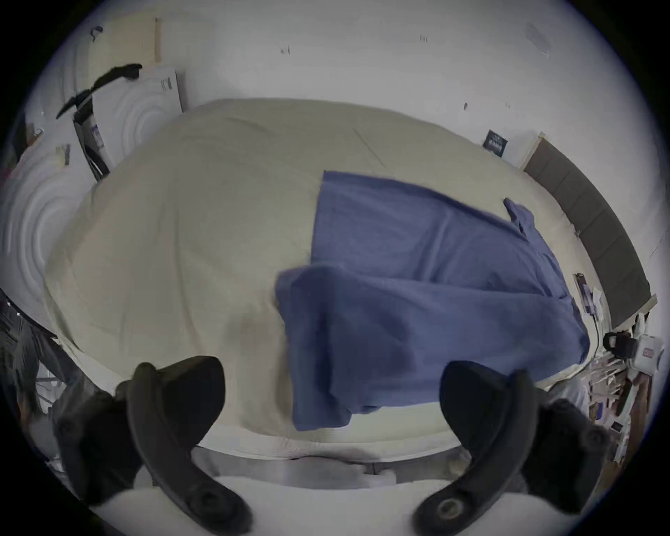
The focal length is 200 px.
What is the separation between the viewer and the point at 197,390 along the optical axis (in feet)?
0.177
